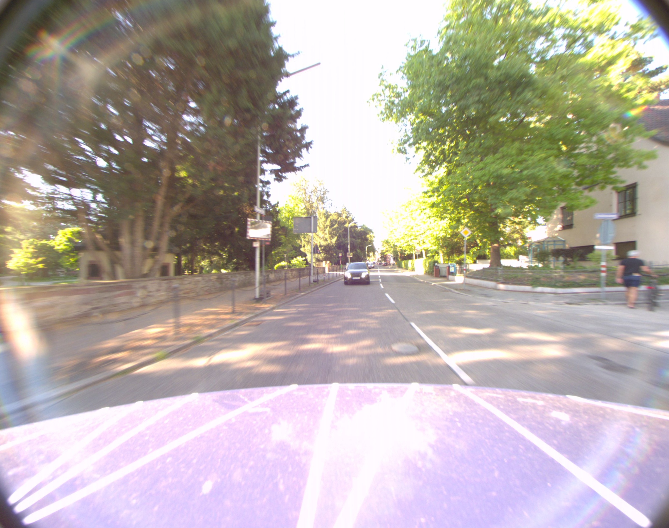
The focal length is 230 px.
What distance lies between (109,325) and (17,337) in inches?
56.1

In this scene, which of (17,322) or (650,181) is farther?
(650,181)

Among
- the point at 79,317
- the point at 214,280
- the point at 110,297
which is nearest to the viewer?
the point at 79,317

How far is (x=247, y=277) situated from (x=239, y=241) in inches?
114

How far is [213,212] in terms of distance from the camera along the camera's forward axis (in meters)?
11.2

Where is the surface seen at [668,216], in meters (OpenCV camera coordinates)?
(16.13, -2.44, 11.40)

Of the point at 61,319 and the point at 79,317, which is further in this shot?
the point at 79,317

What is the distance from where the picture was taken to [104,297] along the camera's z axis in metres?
6.64

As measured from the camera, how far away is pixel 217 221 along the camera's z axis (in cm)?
1274

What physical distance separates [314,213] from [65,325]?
55289mm

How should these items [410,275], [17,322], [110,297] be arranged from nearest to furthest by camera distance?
1. [17,322]
2. [110,297]
3. [410,275]

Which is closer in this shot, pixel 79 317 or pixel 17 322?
pixel 17 322

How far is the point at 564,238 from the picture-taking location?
59.5 feet

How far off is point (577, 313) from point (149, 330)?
12.0 metres

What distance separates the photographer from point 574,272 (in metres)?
11.7

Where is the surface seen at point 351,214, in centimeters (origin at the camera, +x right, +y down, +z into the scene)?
(436, -1475, 6588)

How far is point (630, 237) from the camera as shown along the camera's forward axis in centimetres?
1313

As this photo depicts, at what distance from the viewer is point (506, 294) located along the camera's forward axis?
1122 cm

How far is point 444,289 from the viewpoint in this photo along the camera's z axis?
47.0 ft

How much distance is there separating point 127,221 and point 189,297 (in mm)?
3584

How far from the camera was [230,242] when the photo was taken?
1755cm

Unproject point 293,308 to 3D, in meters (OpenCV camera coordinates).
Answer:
(-1.57, 1.57, 8.73)

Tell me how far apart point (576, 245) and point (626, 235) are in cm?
372
